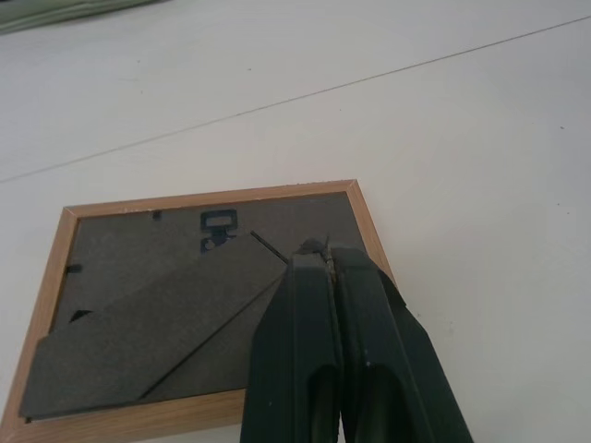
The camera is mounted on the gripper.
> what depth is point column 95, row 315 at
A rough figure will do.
15 cm.
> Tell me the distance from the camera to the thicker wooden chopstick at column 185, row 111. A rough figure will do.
The camera can't see the thicker wooden chopstick from here.
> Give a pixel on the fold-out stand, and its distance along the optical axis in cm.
column 158, row 328, 15 cm
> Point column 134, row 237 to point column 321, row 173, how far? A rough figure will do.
13 cm.
